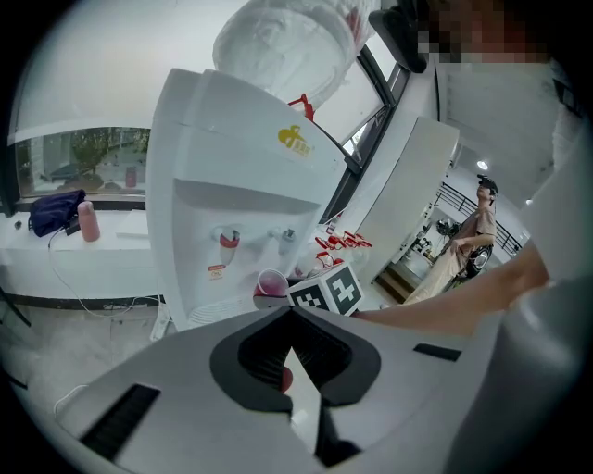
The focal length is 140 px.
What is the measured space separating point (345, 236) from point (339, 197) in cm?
56.3

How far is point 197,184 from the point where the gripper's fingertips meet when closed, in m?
0.149

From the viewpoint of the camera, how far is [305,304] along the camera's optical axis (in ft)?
0.582

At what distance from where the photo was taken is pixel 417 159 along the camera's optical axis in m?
0.893

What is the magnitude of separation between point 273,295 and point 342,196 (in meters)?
1.397

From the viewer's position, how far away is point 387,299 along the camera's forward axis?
1.520 metres

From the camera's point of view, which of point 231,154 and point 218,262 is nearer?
point 231,154

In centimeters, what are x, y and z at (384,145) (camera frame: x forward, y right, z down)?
(107.9, 85.9, -88.5)

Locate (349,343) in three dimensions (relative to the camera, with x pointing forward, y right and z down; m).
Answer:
(0.057, 0.027, 0.053)

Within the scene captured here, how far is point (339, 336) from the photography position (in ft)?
0.207

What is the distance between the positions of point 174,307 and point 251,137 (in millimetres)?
284

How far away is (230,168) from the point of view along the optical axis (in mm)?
125

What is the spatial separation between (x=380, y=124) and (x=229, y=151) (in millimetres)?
1661

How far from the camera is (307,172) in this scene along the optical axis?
18.9 cm

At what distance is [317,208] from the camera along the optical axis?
27.5 centimetres

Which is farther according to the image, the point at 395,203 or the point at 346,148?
the point at 346,148

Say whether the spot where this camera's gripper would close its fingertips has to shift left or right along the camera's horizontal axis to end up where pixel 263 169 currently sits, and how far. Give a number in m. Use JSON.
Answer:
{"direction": "left", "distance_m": 0.044}

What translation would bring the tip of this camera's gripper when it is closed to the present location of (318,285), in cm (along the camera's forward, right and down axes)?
(5.4, 2.0, 0.6)

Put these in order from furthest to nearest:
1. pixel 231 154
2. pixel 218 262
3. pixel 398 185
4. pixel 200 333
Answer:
pixel 398 185
pixel 218 262
pixel 231 154
pixel 200 333

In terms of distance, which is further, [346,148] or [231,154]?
[346,148]

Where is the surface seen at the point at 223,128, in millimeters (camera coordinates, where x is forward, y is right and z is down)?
(97, -63, -96)

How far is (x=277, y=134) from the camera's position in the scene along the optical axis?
5.12 inches

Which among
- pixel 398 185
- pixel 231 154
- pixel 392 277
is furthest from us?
pixel 392 277

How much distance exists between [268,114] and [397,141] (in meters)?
1.530

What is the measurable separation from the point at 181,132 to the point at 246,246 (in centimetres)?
20.3

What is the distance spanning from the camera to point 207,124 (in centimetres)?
8.7

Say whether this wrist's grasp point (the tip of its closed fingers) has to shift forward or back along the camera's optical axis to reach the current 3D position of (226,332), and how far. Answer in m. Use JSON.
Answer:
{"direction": "back", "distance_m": 0.046}
